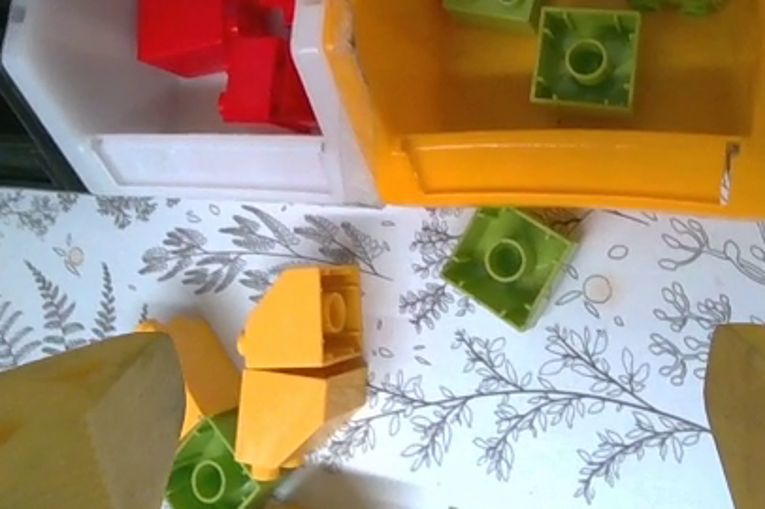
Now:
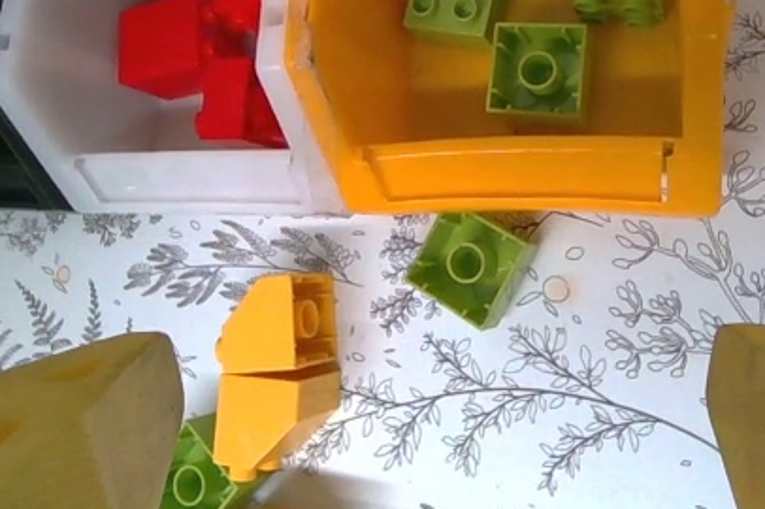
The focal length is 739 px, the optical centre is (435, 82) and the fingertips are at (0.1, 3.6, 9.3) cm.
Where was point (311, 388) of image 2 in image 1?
[338, 385]
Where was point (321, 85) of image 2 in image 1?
[361, 70]
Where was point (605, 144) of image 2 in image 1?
[661, 140]
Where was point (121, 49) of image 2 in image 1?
[141, 25]
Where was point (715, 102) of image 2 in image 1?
out of view
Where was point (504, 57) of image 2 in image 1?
[549, 44]
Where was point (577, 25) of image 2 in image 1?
[630, 12]
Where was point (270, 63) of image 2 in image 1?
[306, 45]
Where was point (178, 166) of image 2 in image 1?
[200, 150]
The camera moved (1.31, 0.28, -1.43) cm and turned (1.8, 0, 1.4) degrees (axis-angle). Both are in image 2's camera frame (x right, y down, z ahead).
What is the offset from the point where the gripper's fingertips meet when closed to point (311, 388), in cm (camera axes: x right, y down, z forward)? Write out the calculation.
Match in image 1: (338, 385)
Lens distortion: small
With the camera's turn undone = (338, 385) rotated by (-1.8, 0, -1.4) degrees = (344, 415)
Parallax in x = 344 − 311 = 33 px
Pixels from centre = 344 − 435 = -91 px
Depth = (focal length × move right − pixels from centre × move ahead) ÷ parallax = (739 × 1.31 − (-91) × (-1.43)) ÷ 33 = (968.09 − 130.13) ÷ 33 = 837.96 ÷ 33 = 25.4 cm
Right of the camera = (x − centre x) × depth ÷ focal length = (311 − 435) × 25.4 ÷ 739 = -4.3 cm
Down from the camera = (y − centre y) × depth ÷ focal length = (388 − 82) × 25.4 ÷ 739 = 10.5 cm
Offset = (right, down, depth) − fingertips = (-4.3, 10.5, 25.4) − (0.1, 3.6, 9.3) = (-4.4, 6.9, 16.1) cm
Would closing now pinch that exact spot? no
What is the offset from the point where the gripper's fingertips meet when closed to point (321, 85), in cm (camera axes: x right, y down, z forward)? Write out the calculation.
Match in image 1: (361, 70)
Lens distortion: small
With the camera's turn undone = (361, 70) rotated by (-1.8, 0, -1.4) degrees = (361, 95)
Parallax in x = 361 − 321 = 40 px
Pixels from centre = 361 − 435 = -74 px
Depth = (focal length × move right − pixels from centre × move ahead) ÷ parallax = (739 × 1.31 − (-74) × (-1.43)) ÷ 40 = (968.09 − 105.82) ÷ 40 = 862.27 ÷ 40 = 21.6 cm
Right of the camera = (x − centre x) × depth ÷ focal length = (321 − 435) × 21.6 ÷ 739 = -3.3 cm
Down from the camera = (y − centre y) × depth ÷ focal length = (85 − 82) × 21.6 ÷ 739 = 0.1 cm
Offset = (right, down, depth) − fingertips = (-3.3, 0.1, 21.6) − (0.1, 3.6, 9.3) = (-3.4, -3.5, 12.3) cm
Would closing now pinch that exact spot? no
